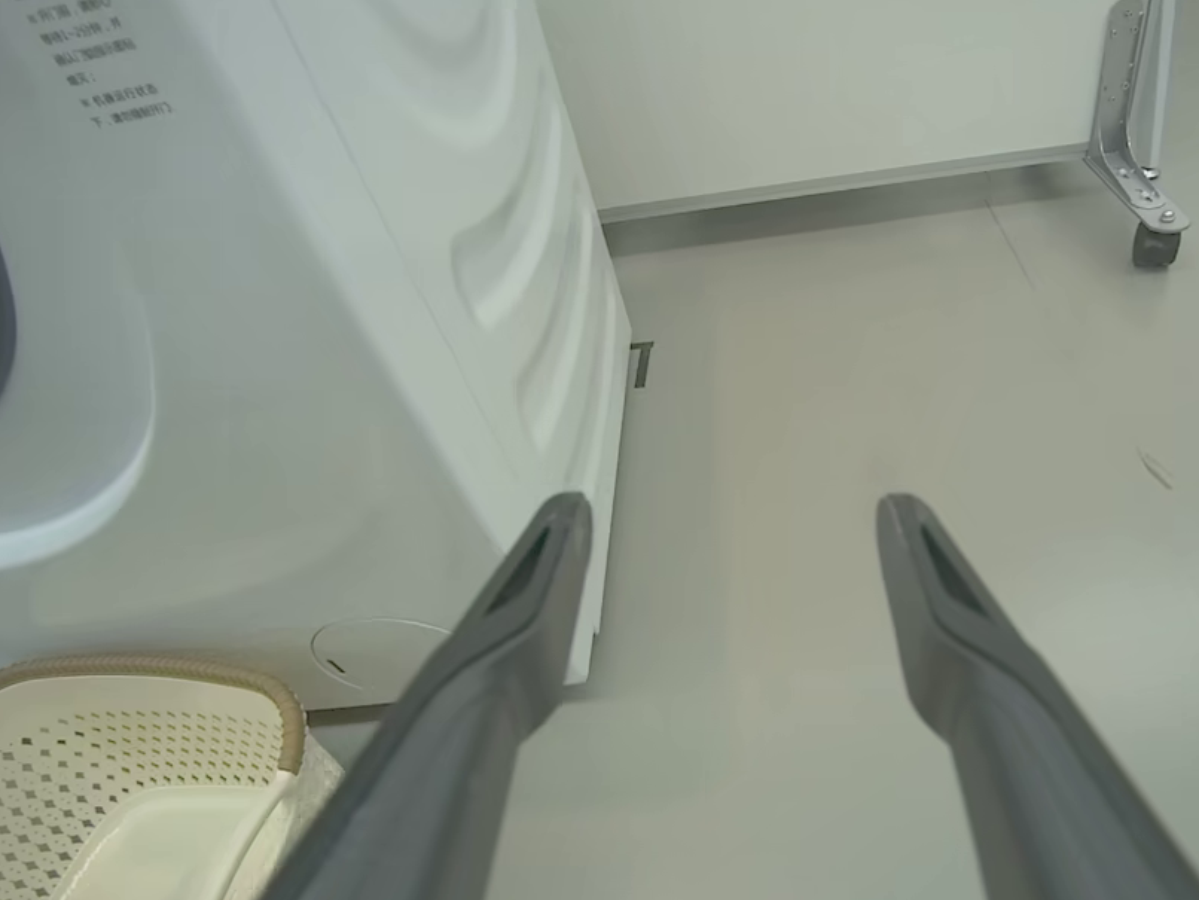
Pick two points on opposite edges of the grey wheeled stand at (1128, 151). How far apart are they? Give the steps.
True span ~ 24.7 cm
Opposite edges: (1106, 33), (1150, 266)
Span in the image = sqrt((1150 - 1106)**2 + (266 - 33)**2) = 237 px
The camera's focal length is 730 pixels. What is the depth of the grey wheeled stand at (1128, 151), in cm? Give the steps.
Depth = focal length * true span / span in the image = 730 * 24.7 / 237 = 76.1 cm
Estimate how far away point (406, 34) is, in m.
0.346
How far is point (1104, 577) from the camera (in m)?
0.514
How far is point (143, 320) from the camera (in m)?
0.280
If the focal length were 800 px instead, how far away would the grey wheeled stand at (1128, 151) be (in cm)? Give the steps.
Depth = focal length * true span / span in the image = 800 * 24.7 / 237 = 83.4 cm
